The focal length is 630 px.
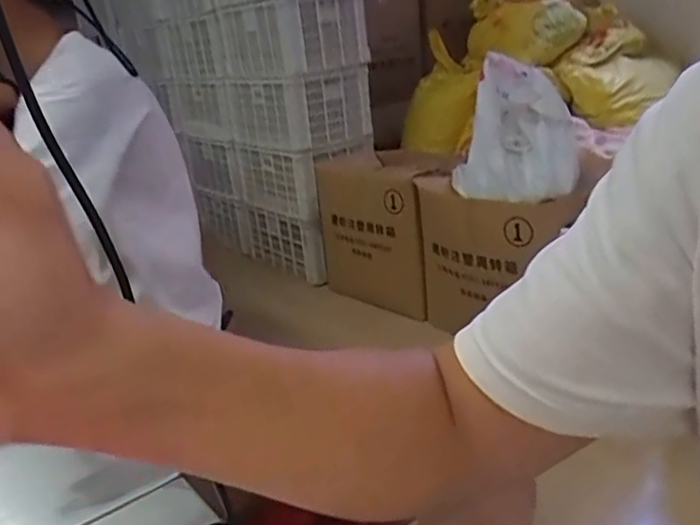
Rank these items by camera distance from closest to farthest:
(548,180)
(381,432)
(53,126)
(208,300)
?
(381,432) < (53,126) < (208,300) < (548,180)

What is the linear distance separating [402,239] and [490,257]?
1.345 feet

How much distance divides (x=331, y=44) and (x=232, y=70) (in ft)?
1.636

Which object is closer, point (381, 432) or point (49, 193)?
point (49, 193)

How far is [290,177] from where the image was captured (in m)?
2.744

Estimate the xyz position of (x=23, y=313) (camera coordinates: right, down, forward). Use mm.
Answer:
(-92, 14, 177)

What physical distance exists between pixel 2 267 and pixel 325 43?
251.2 centimetres

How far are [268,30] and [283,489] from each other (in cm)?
251.3

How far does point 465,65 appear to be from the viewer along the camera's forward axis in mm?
2747

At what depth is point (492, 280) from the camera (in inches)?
77.73

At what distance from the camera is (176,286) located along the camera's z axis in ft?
3.298

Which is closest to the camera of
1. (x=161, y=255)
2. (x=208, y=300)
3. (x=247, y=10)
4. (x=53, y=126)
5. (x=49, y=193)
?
(x=49, y=193)

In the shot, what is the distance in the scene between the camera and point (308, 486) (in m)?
0.308

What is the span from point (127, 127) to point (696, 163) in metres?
0.826

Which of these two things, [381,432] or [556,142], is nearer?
[381,432]

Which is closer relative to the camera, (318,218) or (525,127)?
(525,127)

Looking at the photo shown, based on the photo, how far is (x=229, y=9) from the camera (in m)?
2.672

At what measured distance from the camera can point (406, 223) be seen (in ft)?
7.347

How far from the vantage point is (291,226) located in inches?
113.71

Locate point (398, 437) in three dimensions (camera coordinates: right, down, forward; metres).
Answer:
(0.025, 0.090, 0.320)

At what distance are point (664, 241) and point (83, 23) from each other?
1.065 m

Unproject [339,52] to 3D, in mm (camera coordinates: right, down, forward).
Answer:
(-44, -851, 2543)

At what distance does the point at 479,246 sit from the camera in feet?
6.406
